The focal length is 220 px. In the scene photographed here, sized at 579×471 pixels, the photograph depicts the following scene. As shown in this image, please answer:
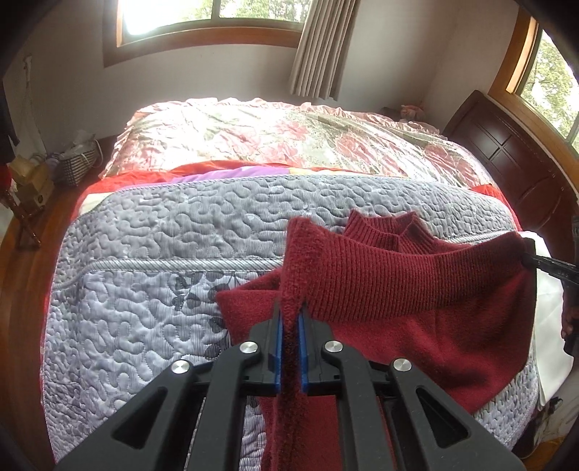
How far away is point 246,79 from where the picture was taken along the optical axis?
4.013 ft

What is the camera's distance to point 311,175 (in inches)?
14.01

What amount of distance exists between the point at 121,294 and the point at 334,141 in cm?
92.3

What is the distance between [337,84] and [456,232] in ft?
4.68

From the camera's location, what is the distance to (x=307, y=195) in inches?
12.68

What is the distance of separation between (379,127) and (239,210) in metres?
1.08

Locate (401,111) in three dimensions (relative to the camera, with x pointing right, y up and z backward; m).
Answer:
(0.906, 1.094, -1.399)

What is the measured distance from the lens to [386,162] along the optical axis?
85.4 centimetres

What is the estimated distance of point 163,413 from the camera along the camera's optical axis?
4.1 cm

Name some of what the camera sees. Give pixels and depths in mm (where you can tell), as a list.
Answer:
- dark wooden headboard (507, 145)
- ribbed high collar (384, 228): 311 mm
- grey quilted bedspread (174, 225): 267 mm
- pink floral cover (290, 134): 843 mm
- dark red knit sweater (416, 283): 172 mm
- basket (72, 159)

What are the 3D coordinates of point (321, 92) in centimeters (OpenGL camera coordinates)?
(21.9, 108.5, -128.3)

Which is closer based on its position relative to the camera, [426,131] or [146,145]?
[146,145]

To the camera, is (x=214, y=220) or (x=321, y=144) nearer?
(x=214, y=220)

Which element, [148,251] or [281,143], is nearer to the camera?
[148,251]

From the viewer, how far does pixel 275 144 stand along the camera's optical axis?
0.79 meters

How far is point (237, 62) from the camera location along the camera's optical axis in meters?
1.09

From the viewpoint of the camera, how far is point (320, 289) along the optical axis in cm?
14.8

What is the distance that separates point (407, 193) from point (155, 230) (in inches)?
16.10
